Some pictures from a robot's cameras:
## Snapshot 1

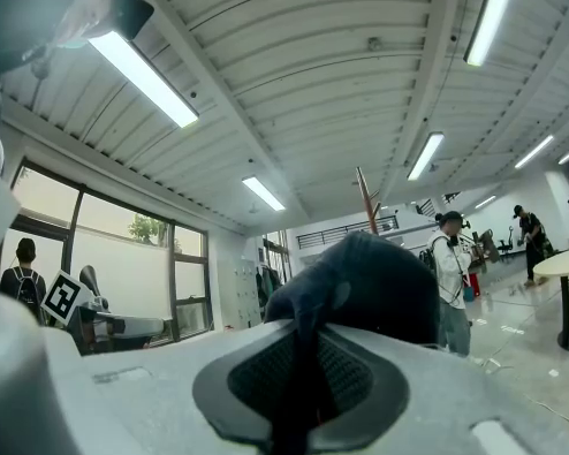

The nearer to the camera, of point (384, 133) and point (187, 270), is point (384, 133).
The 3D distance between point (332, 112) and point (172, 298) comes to 12.1 ft.
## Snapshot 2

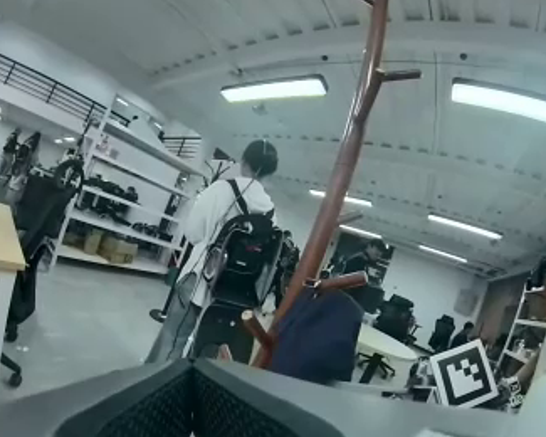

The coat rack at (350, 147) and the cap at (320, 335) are 0.9 ft apart.
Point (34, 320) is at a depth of 3.9 ft.
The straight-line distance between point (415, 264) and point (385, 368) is 9.2 ft.
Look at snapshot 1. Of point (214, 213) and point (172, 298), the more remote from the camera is point (214, 213).
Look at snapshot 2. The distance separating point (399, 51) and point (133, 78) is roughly 10.7 ft.
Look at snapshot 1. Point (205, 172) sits 8.3 ft from the camera.
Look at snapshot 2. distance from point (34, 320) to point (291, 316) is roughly 6.4 ft
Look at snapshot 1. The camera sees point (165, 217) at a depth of 9.9 ft.
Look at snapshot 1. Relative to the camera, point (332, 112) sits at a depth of 5.8 ft.
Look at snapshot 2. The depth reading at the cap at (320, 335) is 1.0 ft.
